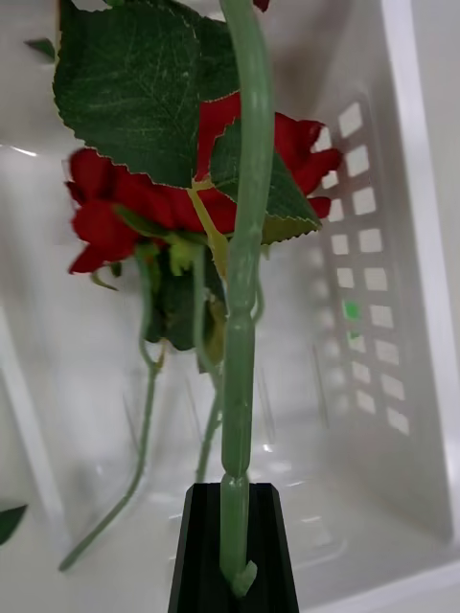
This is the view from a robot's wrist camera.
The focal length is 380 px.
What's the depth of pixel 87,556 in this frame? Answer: 0.277 metres
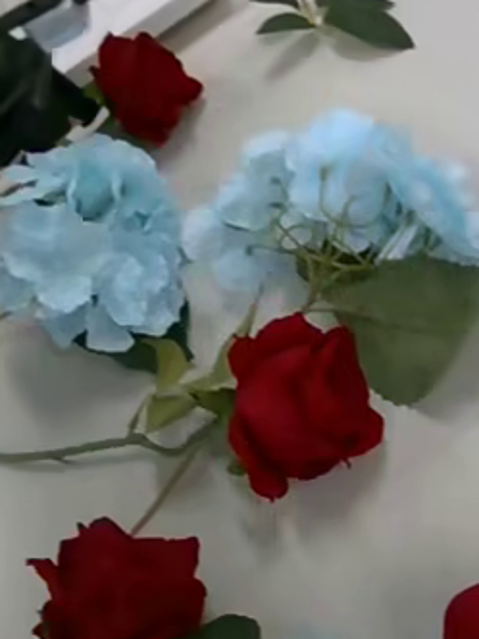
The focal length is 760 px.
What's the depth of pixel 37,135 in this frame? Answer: 0.558 metres
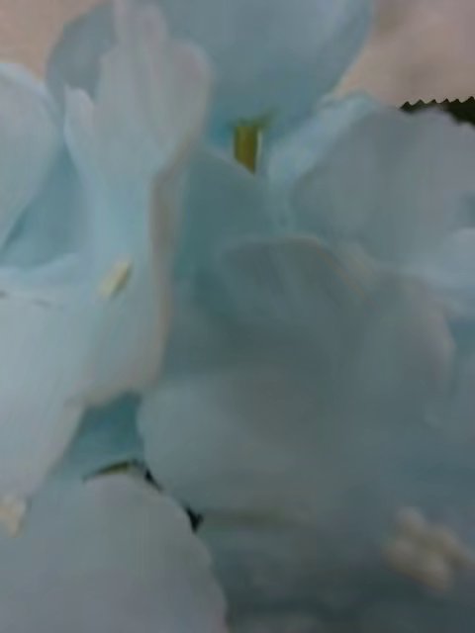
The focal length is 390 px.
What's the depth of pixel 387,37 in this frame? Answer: 0.126 metres
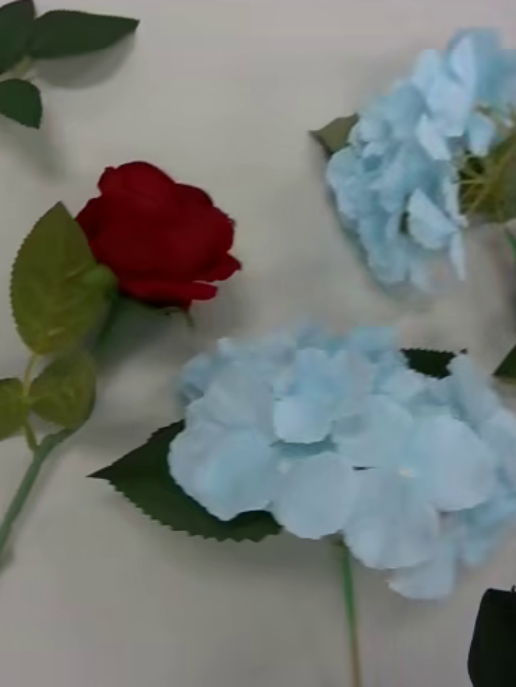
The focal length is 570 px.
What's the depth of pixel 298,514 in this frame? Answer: 0.225 metres
